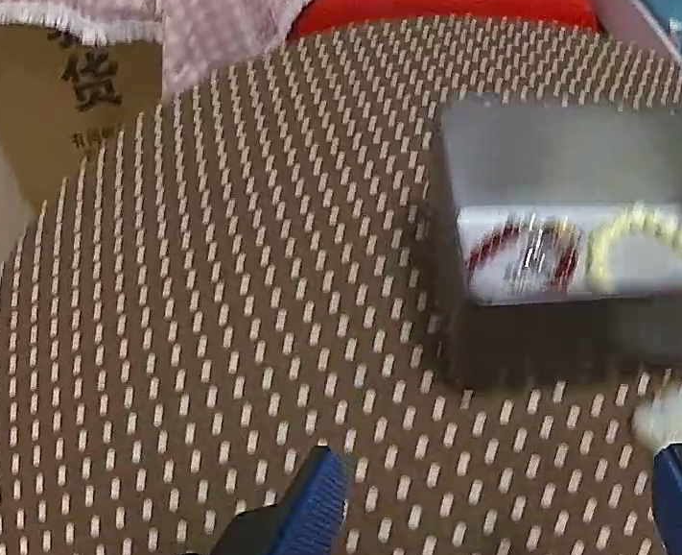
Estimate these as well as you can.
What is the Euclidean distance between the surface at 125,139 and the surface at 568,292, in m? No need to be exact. Somewhere around 0.27 meters.
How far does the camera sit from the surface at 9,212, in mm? I'd say 992 millimeters.
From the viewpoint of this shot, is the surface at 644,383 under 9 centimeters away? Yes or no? no
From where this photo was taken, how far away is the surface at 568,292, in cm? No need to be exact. Looks like 17 centimeters.
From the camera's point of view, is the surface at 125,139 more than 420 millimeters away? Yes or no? no
